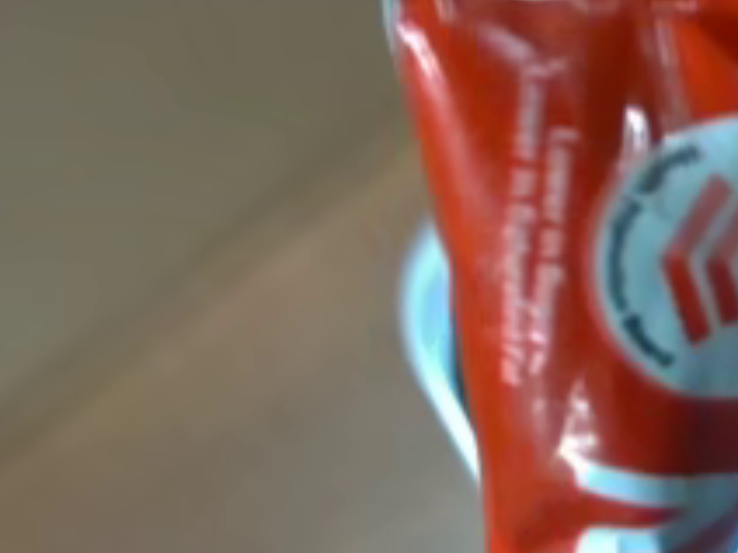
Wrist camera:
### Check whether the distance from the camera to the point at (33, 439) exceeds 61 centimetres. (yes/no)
no

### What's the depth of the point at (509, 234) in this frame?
6.8 centimetres

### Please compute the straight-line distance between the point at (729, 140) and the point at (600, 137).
0.7 centimetres

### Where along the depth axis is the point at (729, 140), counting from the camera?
6.1 centimetres

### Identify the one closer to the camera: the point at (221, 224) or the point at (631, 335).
the point at (631, 335)

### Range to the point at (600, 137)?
6.4 centimetres

